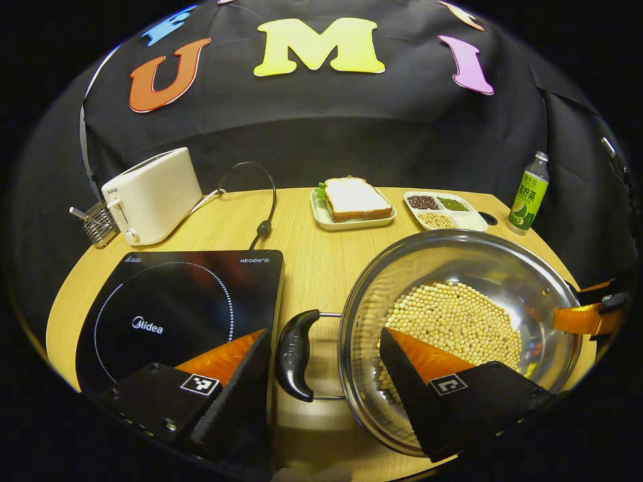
**Question:** How far do you reckon pixel <275, 133> is from pixel <162, 168>?
[A] 140.5 centimetres [B] 63.9 centimetres [C] 13.2 centimetres [D] 29.1 centimetres
**Answer:** D

**Question:** Is pixel <282, 144> or pixel <283, 349> the nearer one?
[A] pixel <283, 349> [B] pixel <282, 144>
**Answer:** A

**Question:** What's the distance from my viewpoint to pixel <275, 133>?
[A] 46.8 centimetres [B] 26.7 centimetres
**Answer:** A

**Question:** camera to pixel <438, 377> distance pls
[A] 10.5 centimetres [B] 7.0 centimetres [C] 23.3 centimetres [D] 15.6 centimetres
**Answer:** B

**Question:** How much deeper does pixel <341, 102> sit in the image than pixel <162, 168>?
[A] 3.7 centimetres [B] 2.0 centimetres [C] 6.7 centimetres [D] 12.1 centimetres
**Answer:** D

**Question:** Compute the depth of pixel <237, 156> in camera coordinates.
[A] 95.7 centimetres [B] 184.4 centimetres [C] 49.7 centimetres
**Answer:** C

